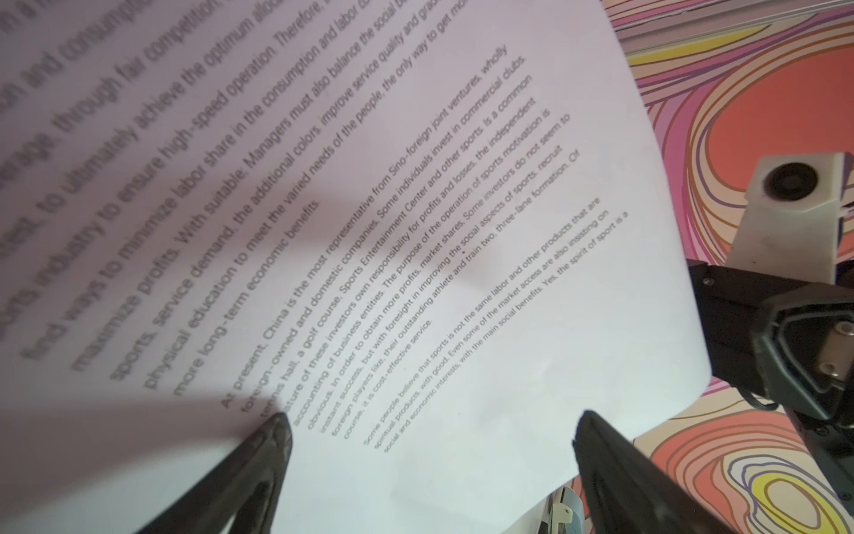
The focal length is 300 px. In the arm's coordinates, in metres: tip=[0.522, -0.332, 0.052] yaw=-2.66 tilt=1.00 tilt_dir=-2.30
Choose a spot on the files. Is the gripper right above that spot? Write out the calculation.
Files: at (346, 254)
Going straight down, the gripper lands at: (348, 396)
Gap right in the picture ≈ -0.002 m
Gap up in the picture ≈ 0.051 m
Picture right, in the arm's axes = (cos(yaw), sin(yaw)) = (cos(-2.66), sin(-2.66)) = (-0.886, -0.463)
Picture up, in the arm's axes = (-sin(yaw), cos(yaw)) = (0.463, -0.886)
Move = gap right · picture right + gap up · picture up = -0.002 · (-0.886, -0.463) + 0.051 · (0.463, -0.886) = (0.025, -0.044) m
New position = tip + move = (0.522, -0.332) + (0.025, -0.044) = (0.547, -0.376) m
Length of the move = √(0.025² + (-0.044)²) = 0.051 m
Lined up (within 0.02 m)? 0.051 ≥ 0.02, so no
